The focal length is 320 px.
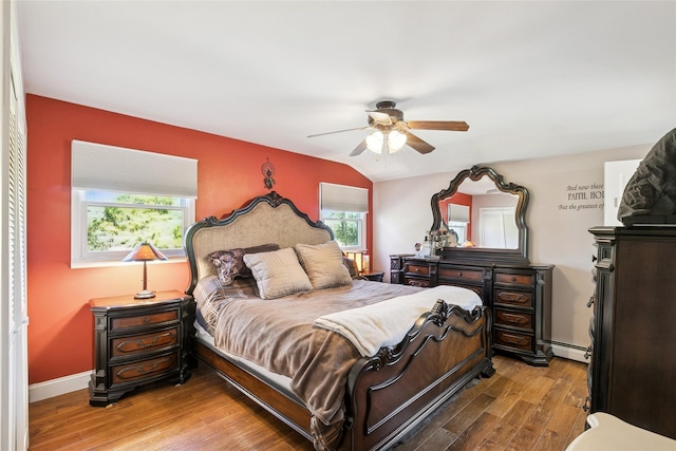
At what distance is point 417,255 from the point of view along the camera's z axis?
4.52 meters

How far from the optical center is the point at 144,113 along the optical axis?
2936 millimetres

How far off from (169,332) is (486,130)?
3.53m

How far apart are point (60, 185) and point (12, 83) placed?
5.23ft

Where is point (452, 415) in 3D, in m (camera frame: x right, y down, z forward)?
(0.85, 1.40, 2.40)

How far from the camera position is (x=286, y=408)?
206 centimetres

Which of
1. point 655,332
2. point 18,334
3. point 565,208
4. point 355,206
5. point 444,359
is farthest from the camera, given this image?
point 355,206

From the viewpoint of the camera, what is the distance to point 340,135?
3523mm

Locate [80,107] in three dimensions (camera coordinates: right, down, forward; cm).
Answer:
(-218, -100, 275)

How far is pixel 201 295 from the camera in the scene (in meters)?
3.03

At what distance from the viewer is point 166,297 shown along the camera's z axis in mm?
2891

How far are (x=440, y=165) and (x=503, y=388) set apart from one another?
2.71 metres

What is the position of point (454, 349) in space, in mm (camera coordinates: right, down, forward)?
(916, 970, 2551)

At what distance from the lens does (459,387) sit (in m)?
2.60

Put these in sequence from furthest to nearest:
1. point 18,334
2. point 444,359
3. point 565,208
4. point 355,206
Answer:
point 355,206
point 565,208
point 444,359
point 18,334

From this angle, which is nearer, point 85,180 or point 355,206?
point 85,180

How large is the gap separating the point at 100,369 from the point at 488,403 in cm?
302

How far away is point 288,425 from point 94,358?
5.40 ft

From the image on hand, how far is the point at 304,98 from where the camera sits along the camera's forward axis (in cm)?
256

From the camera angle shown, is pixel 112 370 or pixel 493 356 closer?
pixel 112 370

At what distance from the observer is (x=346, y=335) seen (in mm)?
1815

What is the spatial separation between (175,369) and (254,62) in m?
2.57

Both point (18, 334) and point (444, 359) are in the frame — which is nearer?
point (18, 334)
